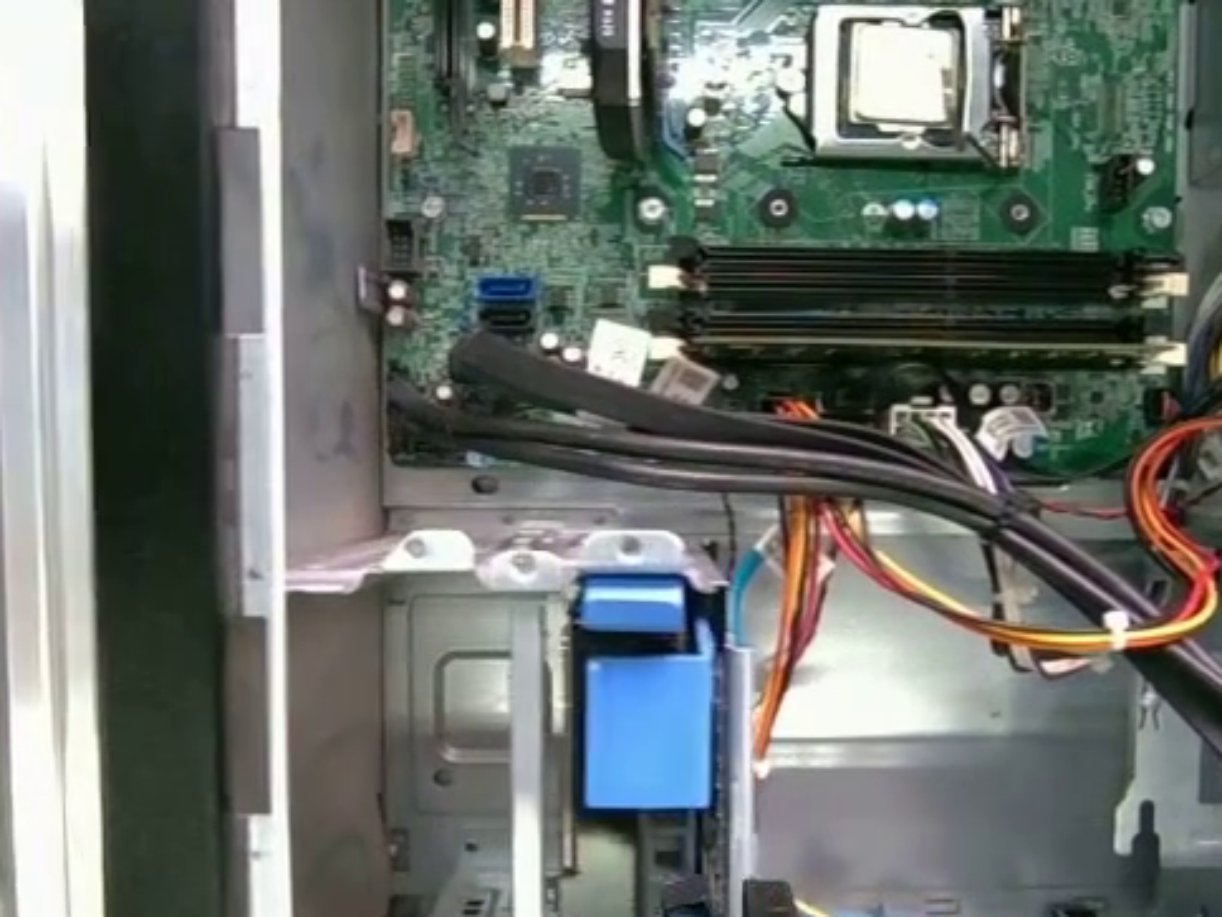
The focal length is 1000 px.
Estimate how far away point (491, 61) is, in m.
0.299
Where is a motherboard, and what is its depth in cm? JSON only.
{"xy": [728, 155], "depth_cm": 30.4}
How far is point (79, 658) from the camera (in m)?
0.323
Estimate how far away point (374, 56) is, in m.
0.299
